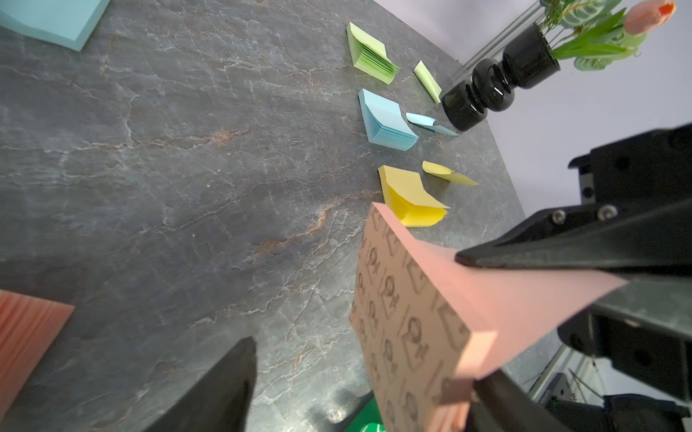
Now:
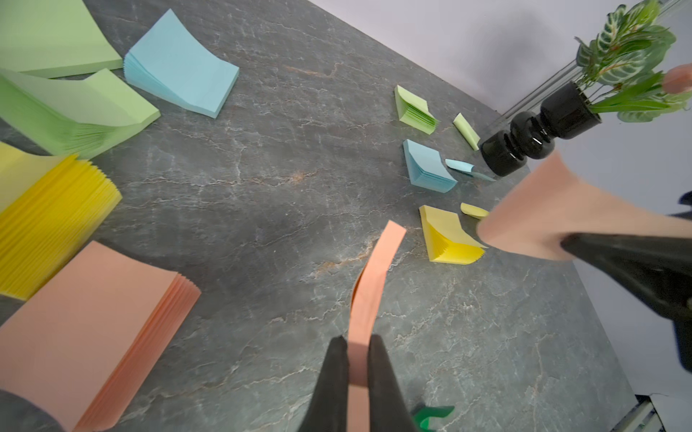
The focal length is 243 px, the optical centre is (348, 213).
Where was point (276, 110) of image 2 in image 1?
[185, 45]
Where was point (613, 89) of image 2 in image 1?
[573, 32]
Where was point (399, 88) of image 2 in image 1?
[352, 26]
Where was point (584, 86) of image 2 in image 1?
[546, 30]
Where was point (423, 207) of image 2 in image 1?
[382, 168]
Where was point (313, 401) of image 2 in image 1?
on the gripper
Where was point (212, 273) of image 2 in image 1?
[95, 275]
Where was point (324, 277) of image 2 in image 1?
[266, 259]
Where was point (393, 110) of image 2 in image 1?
[346, 53]
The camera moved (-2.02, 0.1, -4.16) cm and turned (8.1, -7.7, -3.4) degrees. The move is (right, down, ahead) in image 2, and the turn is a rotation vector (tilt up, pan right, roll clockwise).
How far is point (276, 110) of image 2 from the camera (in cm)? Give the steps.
In image 1: (185, 45)
Lens distortion: small, but non-square pixels can throw off triangulation
Depth ≈ 29.9 cm
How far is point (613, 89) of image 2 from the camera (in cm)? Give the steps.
In image 1: (573, 32)
Lens distortion: small, but non-square pixels can throw off triangulation
Depth ≈ 43.1 cm
